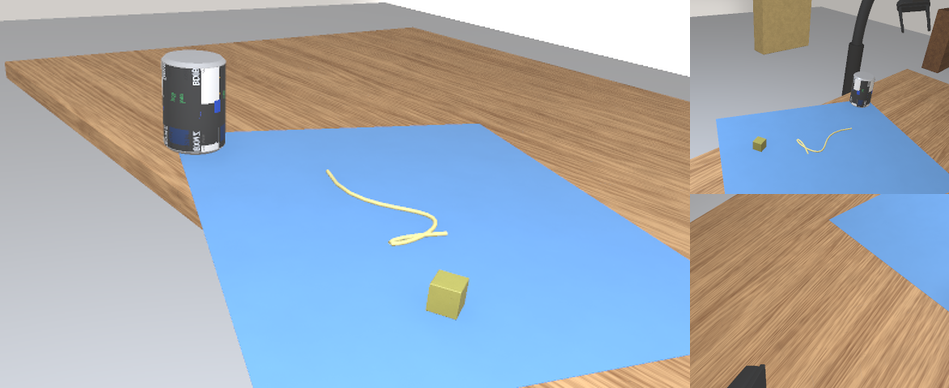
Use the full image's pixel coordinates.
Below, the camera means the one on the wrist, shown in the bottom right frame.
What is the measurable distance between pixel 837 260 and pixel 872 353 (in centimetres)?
24.2

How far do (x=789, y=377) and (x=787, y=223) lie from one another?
476 millimetres

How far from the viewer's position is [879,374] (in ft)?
1.110

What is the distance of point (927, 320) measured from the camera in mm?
376

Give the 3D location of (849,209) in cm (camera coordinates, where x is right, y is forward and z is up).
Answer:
(8.9, 67.2, 23.5)

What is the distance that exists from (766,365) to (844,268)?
0.251 metres

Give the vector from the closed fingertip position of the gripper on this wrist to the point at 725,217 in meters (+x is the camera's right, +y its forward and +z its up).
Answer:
(-0.341, 0.722, 0.294)

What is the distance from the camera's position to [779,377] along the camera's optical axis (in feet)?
1.235

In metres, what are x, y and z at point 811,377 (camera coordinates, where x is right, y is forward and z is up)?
(-0.012, 0.363, -0.133)

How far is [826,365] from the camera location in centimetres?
36.9

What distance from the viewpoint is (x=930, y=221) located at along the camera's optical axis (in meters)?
0.548

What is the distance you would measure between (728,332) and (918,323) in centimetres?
35.2

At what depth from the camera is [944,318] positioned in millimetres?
371

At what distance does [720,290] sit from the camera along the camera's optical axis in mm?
561

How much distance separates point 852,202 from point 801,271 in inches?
12.02

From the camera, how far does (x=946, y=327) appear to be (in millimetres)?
360

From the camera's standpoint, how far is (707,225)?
817 mm

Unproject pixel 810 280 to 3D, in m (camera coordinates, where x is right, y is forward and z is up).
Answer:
(-0.020, 0.510, 0.022)

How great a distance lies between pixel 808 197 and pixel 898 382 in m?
0.658
